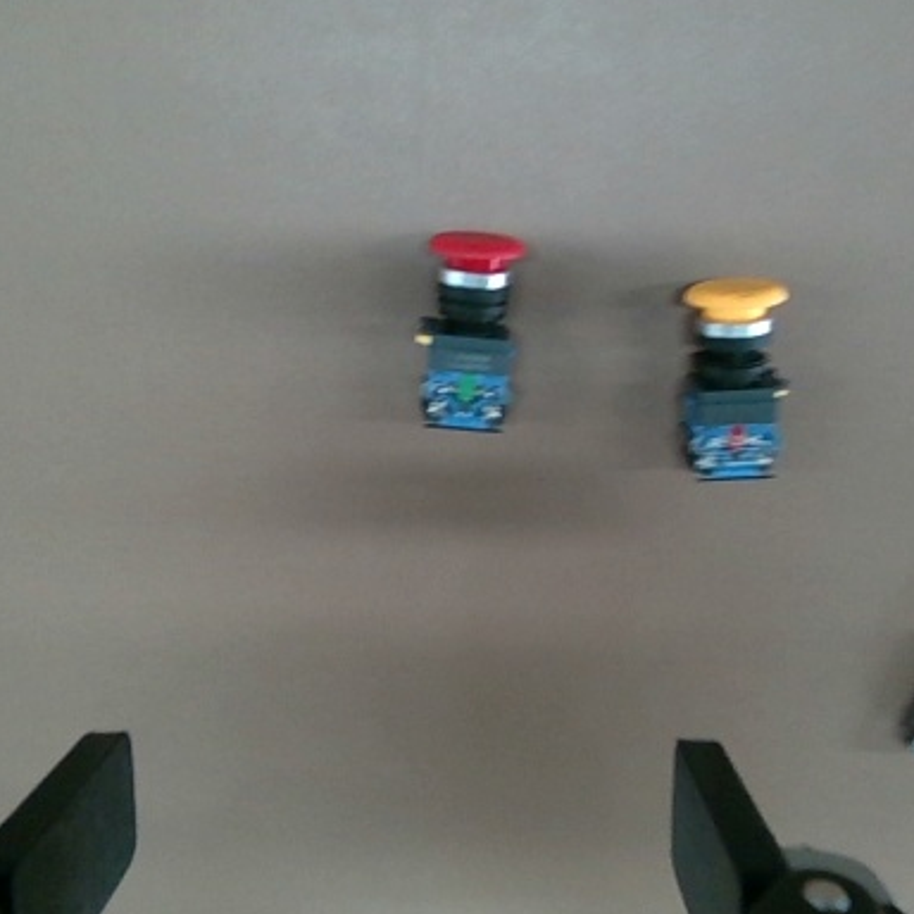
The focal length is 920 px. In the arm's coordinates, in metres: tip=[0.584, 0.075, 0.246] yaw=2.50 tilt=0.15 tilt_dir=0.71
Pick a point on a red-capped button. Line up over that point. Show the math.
Red-capped button: pixel (470, 251)
Where the gripper would land: (457, 430)
Gap right in the picture ≈ 0.006 m
Gap up in the picture ≈ 0.073 m
Picture right, in the arm's axes = (cos(yaw), sin(yaw)) = (cos(2.50), sin(2.50)) = (-0.801, 0.598)
Picture up, in the arm's axes = (-sin(yaw), cos(yaw)) = (-0.598, -0.801)
Move = gap right × picture right + gap up × picture up = 0.006 × (-0.801, 0.598) + 0.073 × (-0.598, -0.801) = (-0.048, -0.055) m
Goal = tip + move = (0.584, 0.075) + (-0.048, -0.055) = (0.536, 0.020) m
Distance to move = √((-0.048)² + (-0.055)²) = 0.073 m
Lined up to begin with (within 0.02 m)? 0.073 ≥ 0.02, so no
